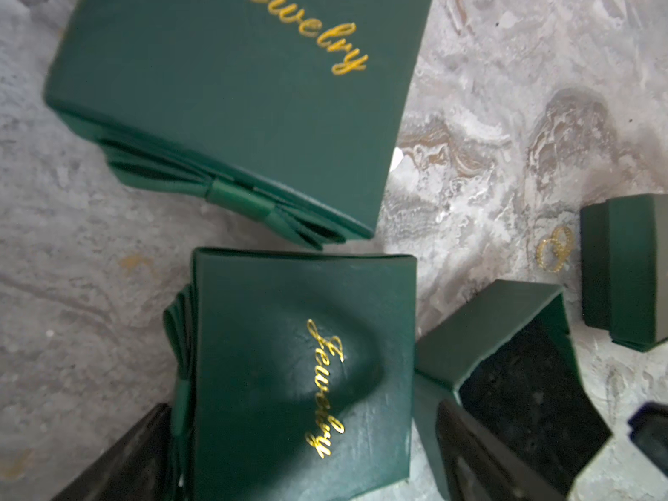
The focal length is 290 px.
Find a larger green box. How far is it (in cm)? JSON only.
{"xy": [237, 97], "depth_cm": 6.7}
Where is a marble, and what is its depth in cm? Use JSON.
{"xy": [563, 107], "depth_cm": 18.7}
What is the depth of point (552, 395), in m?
0.131
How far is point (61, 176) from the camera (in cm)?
8.4
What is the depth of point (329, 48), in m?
0.077
